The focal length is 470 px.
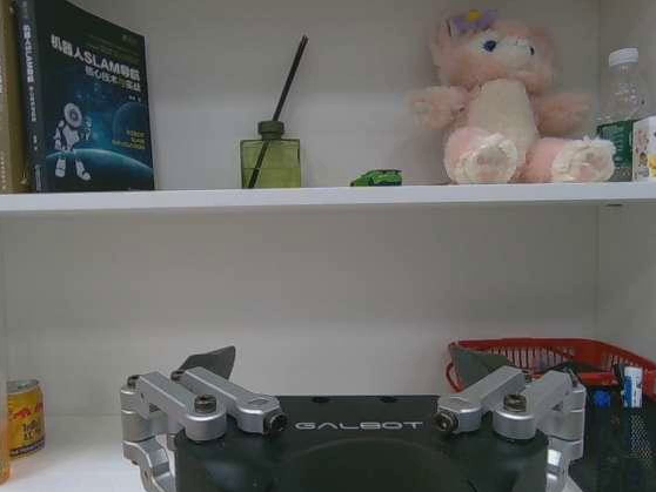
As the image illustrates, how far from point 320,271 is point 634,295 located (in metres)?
0.450

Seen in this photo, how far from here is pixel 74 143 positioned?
1.901ft

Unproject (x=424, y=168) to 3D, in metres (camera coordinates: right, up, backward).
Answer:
(0.151, 0.121, -0.727)

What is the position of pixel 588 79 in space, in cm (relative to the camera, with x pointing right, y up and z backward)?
(40.3, 25.8, -72.0)

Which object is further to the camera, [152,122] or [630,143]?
[152,122]

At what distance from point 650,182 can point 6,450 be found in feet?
2.622

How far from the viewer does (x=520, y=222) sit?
28.88 inches

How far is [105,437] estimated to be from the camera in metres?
0.658

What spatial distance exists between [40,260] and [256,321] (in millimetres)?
361

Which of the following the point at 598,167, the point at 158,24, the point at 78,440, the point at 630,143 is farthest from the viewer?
the point at 158,24

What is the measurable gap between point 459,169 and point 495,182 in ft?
0.144

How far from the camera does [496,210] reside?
730 millimetres

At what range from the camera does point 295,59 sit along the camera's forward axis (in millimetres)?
697

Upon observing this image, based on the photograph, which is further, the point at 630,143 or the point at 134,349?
the point at 134,349

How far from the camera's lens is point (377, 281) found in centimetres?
73.5

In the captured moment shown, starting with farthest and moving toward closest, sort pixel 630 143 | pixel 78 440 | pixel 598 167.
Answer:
pixel 78 440 → pixel 630 143 → pixel 598 167

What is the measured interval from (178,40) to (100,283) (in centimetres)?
40.2

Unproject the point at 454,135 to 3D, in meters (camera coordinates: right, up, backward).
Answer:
(0.157, 0.137, -0.579)

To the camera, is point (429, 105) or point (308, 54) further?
point (308, 54)

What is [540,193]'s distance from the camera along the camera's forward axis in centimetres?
49.4

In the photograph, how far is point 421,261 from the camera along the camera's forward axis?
0.734 m

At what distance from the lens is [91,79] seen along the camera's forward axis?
0.613m

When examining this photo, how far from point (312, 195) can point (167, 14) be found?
0.440 meters
